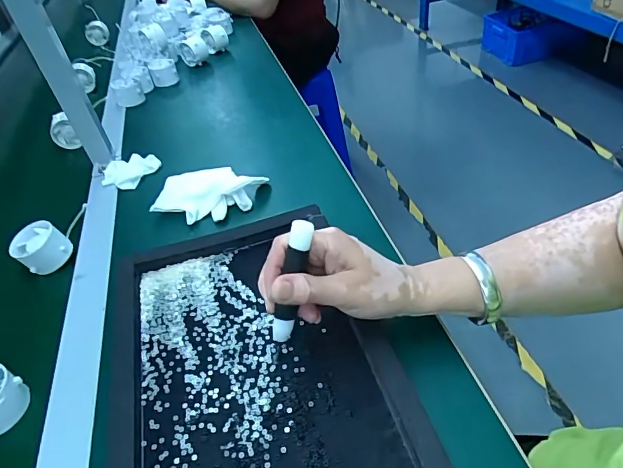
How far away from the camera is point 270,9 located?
118.0 cm

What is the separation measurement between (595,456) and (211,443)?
1.086 ft

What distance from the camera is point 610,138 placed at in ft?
6.136

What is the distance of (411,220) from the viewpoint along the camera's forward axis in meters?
1.582

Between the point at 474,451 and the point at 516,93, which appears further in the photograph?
the point at 516,93

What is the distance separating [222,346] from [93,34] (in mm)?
1124

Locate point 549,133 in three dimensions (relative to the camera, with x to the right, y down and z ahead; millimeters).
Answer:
(1091, -462, 2009)

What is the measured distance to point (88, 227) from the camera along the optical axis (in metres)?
0.545

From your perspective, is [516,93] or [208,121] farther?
[516,93]

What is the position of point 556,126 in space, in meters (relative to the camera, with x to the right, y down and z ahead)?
(1.147, -0.506, 2.055)

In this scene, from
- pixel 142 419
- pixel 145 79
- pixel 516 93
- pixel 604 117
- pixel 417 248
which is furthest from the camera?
pixel 516 93

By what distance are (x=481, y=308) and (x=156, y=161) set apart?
49.0 cm

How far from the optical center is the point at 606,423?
3.281 ft

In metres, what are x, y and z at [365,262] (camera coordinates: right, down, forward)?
(0.040, 0.021, 0.321)

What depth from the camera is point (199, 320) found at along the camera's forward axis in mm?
400

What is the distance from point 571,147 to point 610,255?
1845 millimetres

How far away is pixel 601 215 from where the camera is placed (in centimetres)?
34.2

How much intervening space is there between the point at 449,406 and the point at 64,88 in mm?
634

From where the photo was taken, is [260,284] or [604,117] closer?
[260,284]

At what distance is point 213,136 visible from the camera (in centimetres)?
69.7

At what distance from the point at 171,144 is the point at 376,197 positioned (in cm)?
110.4

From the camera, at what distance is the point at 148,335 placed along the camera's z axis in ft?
1.298

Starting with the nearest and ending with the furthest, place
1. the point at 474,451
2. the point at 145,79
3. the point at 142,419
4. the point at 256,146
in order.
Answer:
the point at 474,451 < the point at 142,419 < the point at 256,146 < the point at 145,79
